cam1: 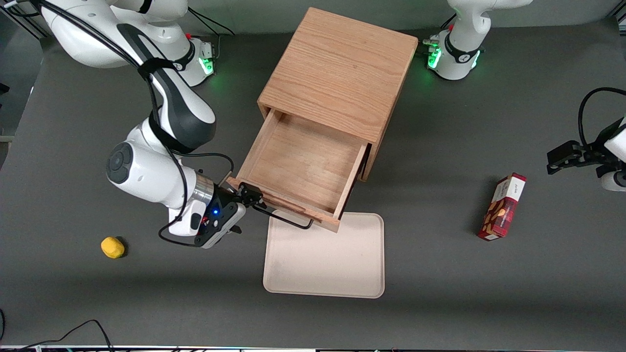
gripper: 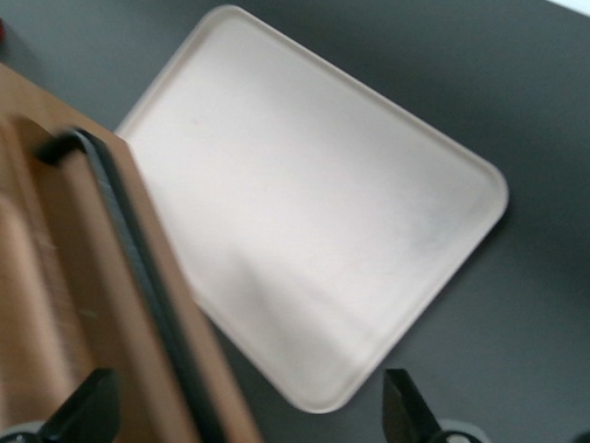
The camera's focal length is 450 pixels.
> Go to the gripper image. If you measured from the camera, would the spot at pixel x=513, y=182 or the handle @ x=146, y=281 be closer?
The handle @ x=146, y=281.
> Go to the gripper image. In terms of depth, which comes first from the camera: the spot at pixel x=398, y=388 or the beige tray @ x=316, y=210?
The spot at pixel x=398, y=388.
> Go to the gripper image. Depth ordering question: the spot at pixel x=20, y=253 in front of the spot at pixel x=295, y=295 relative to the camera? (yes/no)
Yes.
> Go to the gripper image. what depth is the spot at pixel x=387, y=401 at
0.134 meters.
